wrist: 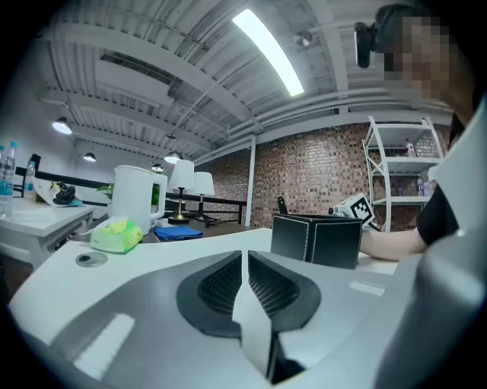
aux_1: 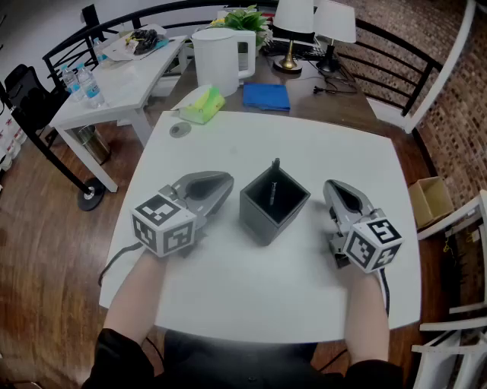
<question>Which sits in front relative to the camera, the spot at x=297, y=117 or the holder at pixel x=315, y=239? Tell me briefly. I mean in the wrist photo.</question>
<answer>That's the holder at pixel x=315, y=239.</answer>
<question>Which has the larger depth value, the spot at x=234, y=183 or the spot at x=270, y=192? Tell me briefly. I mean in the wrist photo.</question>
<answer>The spot at x=234, y=183, it's more distant.</answer>
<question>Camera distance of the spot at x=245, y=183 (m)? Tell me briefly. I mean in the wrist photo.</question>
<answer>Somewhere near 2.72 m.</answer>
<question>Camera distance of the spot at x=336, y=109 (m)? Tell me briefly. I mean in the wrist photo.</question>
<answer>Its depth is about 1.45 m.</answer>
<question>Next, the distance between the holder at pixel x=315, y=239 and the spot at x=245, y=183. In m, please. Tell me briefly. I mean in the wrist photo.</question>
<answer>Just about 2.65 m.</answer>
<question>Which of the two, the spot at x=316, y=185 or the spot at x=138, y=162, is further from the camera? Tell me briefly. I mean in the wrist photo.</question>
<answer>Farther: the spot at x=138, y=162</answer>
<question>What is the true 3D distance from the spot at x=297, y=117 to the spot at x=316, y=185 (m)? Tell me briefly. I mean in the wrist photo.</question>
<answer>About 1.39 m apart.</answer>
